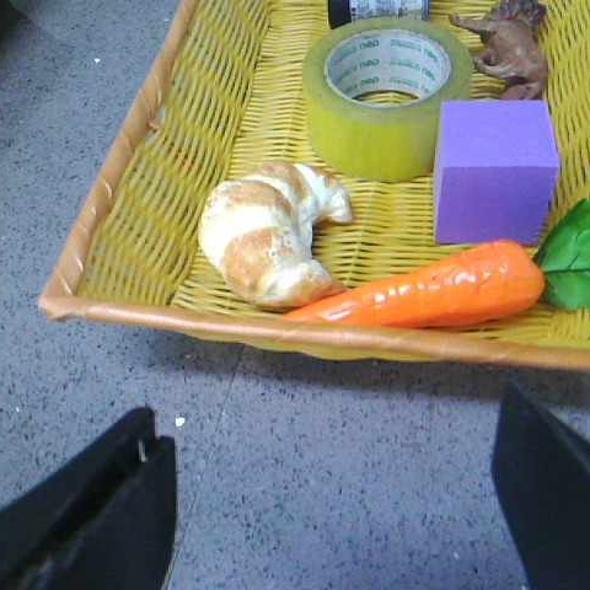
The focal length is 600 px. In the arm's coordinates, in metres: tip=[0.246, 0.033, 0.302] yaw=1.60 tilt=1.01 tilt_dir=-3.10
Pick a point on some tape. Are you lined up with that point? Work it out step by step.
Tape: pixel (366, 140)
Spot straight below the gripper: below the picture
Offset right in the picture: about 0.024 m
Offset up in the picture: about 0.251 m
Picture right, in the arm's axes = (cos(yaw), sin(yaw)) = (cos(1.60), sin(1.60)) = (-0.029, 1.000)
Picture up, in the arm's axes = (-sin(yaw), cos(yaw)) = (-1.000, -0.029)
Move = offset right * picture right + offset up * picture up = 0.024 * (-0.029, 1.000) + 0.251 * (-1.000, -0.029) = (-0.252, 0.017) m
Target = tip + move = (0.246, 0.033) + (-0.252, 0.017) = (-0.006, 0.050) m
Length of the move = sqrt((-0.252)^2 + 0.017^2) = 0.253 m
Lined up (within 0.02 m)? 0.253 >= 0.02, so no
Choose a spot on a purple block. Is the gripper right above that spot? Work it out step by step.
Purple block: pixel (498, 162)
Spot straight below the gripper: below the picture
Offset right in the picture: about 0.089 m
Offset up in the picture: about 0.196 m
Picture right, in the arm's axes = (cos(yaw), sin(yaw)) = (cos(1.60), sin(1.60)) = (-0.029, 1.000)
Picture up, in the arm's axes = (-sin(yaw), cos(yaw)) = (-1.000, -0.029)
Move = offset right * picture right + offset up * picture up = 0.089 * (-0.029, 1.000) + 0.196 * (-1.000, -0.029) = (-0.199, 0.083) m
Target = tip + move = (0.246, 0.033) + (-0.199, 0.083) = (0.047, 0.116) m
Length of the move = sqrt((-0.199)^2 + 0.083^2) = 0.216 m
Lined up (within 0.02 m)? 0.216 >= 0.02, so no
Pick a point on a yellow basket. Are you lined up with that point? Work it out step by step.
Yellow basket: pixel (216, 110)
Spot straight below the gripper: below the picture
Offset right in the picture: about -0.077 m
Offset up in the picture: about 0.307 m
Picture right, in the arm's axes = (cos(yaw), sin(yaw)) = (cos(1.60), sin(1.60)) = (-0.029, 1.000)
Picture up, in the arm's axes = (-sin(yaw), cos(yaw)) = (-1.000, -0.029)
Move = offset right * picture right + offset up * picture up = -0.077 * (-0.029, 1.000) + 0.307 * (-1.000, -0.029) = (-0.305, -0.086) m
Target = tip + move = (0.246, 0.033) + (-0.305, -0.086) = (-0.059, -0.053) m
Length of the move = sqrt((-0.305)^2 + (-0.086)^2) = 0.317 m
Lined up (within 0.02 m)? 0.317 >= 0.02, so no
